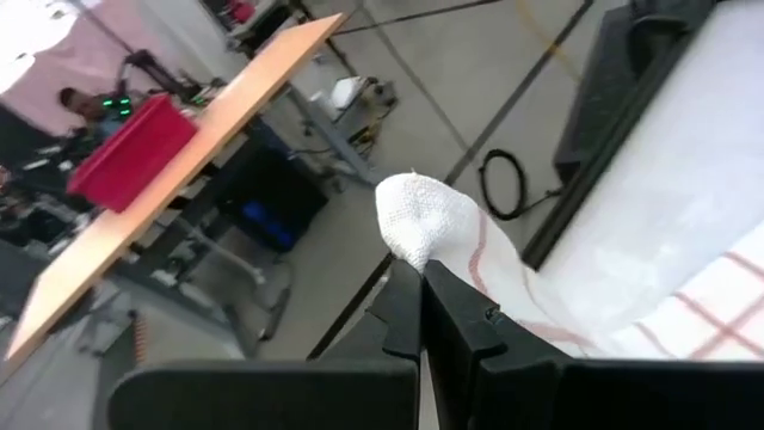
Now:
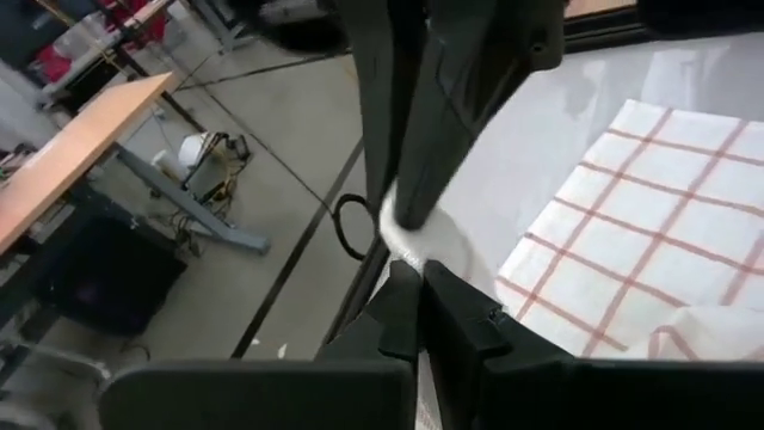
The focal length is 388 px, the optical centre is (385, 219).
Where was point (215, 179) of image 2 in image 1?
[361, 122]
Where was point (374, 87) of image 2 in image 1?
moved
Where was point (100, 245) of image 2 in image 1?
[265, 171]
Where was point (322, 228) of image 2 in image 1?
[463, 180]
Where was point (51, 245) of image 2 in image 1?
[228, 168]
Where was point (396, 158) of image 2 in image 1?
moved
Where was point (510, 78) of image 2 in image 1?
moved
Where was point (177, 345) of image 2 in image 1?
[316, 268]
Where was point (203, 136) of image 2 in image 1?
[355, 80]
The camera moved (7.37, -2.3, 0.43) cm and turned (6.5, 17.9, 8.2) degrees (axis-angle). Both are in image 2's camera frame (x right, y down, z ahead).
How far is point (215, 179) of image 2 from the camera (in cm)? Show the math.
In image 1: (361, 122)
Lens distortion: small
Without the rotation = (361, 122) rotated by (-6.5, -17.9, -8.2) degrees = (223, 176)
Parallax in x = 223 − 215 = 8 px, too small to triangulate
Depth ≈ 288.0 cm
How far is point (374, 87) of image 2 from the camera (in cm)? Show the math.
In image 1: it moved, so can't triangulate
Depth ≈ 11.6 cm
